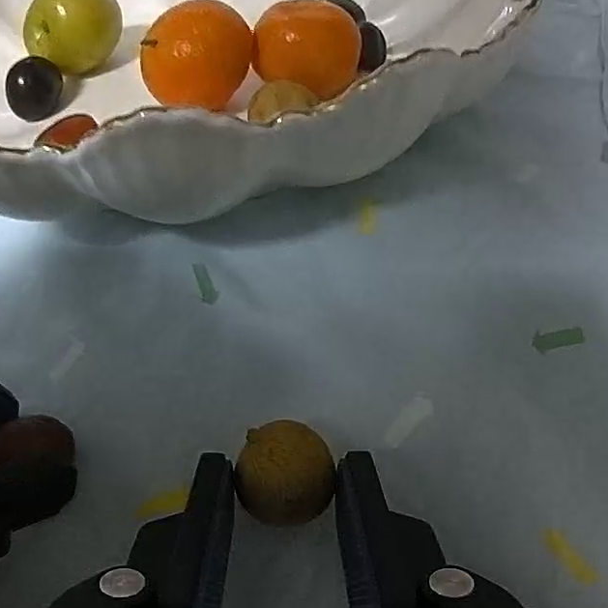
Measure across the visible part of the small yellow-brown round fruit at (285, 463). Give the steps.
Physical size ≈ 2.3 cm
Opposite edges: (285, 419), (285, 527)
Apparent size = 527 - 419 = 108 px
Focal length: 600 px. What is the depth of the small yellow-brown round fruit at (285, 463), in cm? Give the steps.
Distance from the camera = focal length × physical size / apparent size = 600 × 2.3 / 108 = 12.8 cm
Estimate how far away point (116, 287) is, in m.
0.177
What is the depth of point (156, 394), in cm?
15.2
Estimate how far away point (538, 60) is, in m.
0.248
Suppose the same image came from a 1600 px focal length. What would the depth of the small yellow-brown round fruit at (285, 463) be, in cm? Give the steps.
Distance from the camera = focal length × physical size / apparent size = 1600 × 2.3 / 108 = 34.1 cm
